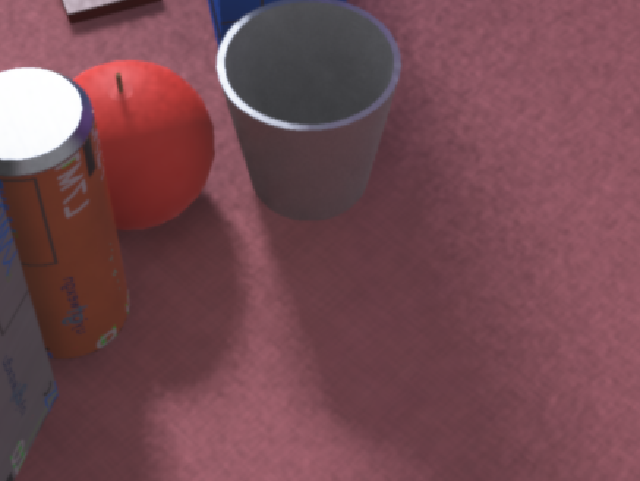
Depth order question: does the can at (54, 203) come after the cup at (309, 85) going away from the camera? True or false?

False.

Determine the distance from the can at (54, 203) to the cup at (309, 85). Tell me briefly.

I'd say 7.2 in.

Estimate the distance from the camera to point (287, 118). Tell me briefly.

It's 25.8 in away.

